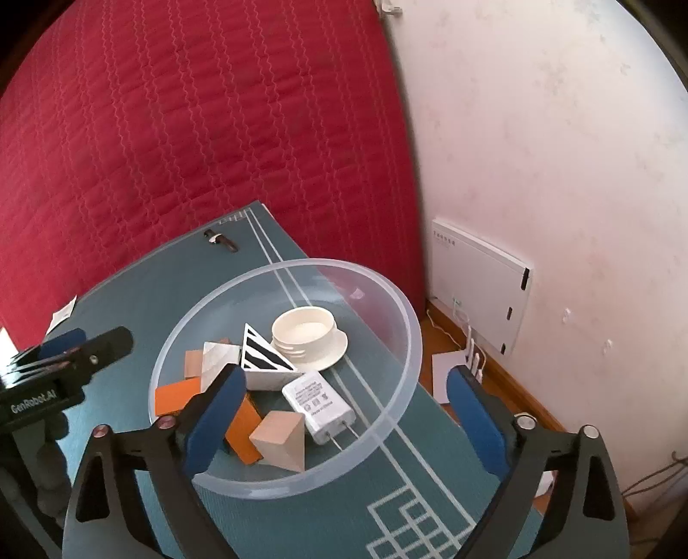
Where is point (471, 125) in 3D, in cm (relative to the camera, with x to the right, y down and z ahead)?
(31.7, -41.8, 51.6)

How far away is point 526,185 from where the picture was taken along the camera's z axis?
0.46 m

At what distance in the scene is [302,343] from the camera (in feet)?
0.61

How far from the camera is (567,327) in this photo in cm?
48.0

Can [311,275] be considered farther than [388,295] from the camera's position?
Yes

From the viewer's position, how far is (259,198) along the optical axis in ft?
2.11

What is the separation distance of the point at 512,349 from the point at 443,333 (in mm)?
374

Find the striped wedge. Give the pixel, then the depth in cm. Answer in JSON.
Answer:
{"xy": [264, 359], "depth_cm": 17.3}

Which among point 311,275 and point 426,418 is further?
point 311,275

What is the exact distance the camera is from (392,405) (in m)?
0.14

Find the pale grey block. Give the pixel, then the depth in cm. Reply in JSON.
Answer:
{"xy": [220, 356], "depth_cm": 17.8}

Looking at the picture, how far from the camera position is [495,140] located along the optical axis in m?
0.48

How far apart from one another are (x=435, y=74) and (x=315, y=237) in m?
0.60

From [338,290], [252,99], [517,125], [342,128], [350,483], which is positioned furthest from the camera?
[342,128]

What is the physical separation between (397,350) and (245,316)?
0.543ft

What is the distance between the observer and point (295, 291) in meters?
0.28

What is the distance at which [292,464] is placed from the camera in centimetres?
13.2

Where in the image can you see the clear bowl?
[397, 309]

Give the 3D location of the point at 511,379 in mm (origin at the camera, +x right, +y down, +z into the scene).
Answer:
(559, 294, 735)

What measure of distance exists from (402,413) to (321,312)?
0.373 ft
